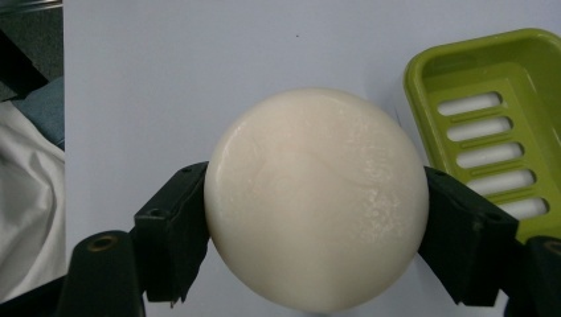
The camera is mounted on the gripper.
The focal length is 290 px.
Query: Planning a pinch grasp on the round white soap bar: how wide is it in cm? Reply in plain English.
Result: It measures about 5.7 cm.
Query: Guess how far the round white soap bar is from the lens. Give it in cm. Reply in plain English.
Result: Depth: 7.1 cm.
Query: Guess how far the green soap dish is from the lens. Give it in cm. Reply in plain English.
Result: Somewhere near 18.5 cm.
